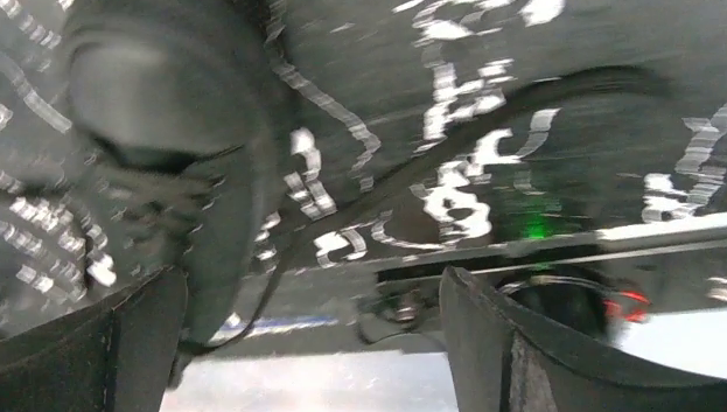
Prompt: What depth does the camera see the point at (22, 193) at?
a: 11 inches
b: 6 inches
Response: a

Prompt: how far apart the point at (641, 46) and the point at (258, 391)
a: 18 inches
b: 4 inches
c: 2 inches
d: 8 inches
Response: a

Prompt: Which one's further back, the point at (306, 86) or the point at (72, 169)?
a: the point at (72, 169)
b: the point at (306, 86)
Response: a

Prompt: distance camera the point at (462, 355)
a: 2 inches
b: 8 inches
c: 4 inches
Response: c

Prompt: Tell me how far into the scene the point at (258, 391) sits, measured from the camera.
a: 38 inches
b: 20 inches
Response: b

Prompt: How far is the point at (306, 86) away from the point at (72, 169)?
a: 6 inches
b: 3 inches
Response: a

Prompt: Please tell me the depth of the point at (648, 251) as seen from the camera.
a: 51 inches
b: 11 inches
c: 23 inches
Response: b

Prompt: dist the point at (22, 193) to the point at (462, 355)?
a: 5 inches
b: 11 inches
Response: b

